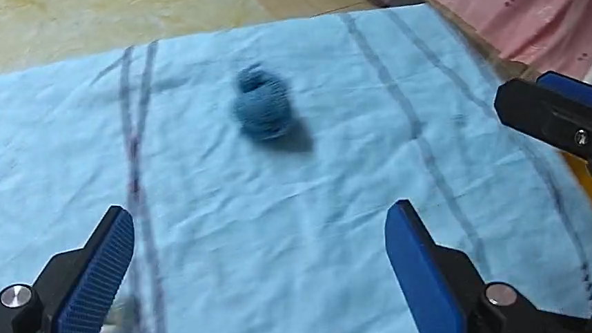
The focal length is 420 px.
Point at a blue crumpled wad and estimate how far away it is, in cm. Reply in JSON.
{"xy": [263, 105], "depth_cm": 22.0}
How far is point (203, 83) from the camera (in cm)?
25.5
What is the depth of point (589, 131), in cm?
11.0
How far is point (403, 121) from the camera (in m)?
0.251
